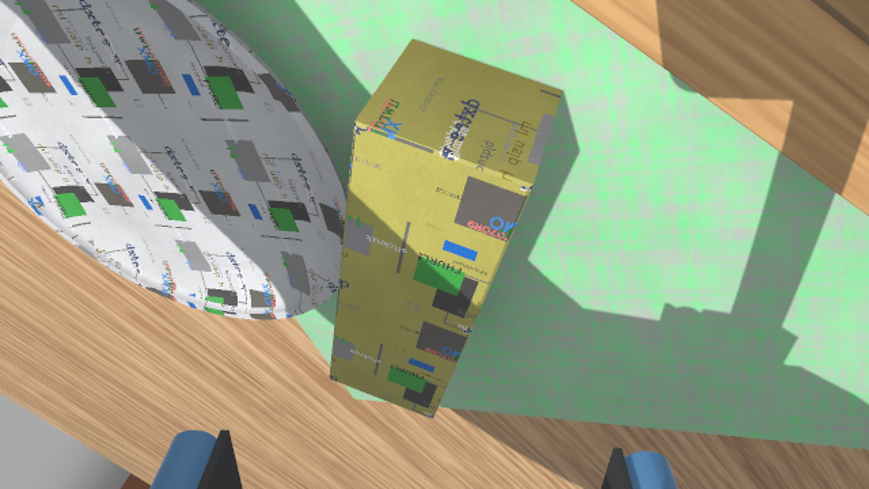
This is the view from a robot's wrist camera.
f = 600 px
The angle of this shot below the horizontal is 41°.
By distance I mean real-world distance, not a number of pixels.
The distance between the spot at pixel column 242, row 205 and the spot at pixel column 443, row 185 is 0.13 m.
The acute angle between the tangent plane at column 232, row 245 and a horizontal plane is 0°.
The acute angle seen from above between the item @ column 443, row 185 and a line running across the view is 79°.
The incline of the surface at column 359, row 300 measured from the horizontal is 0°.
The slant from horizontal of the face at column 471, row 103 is 90°.
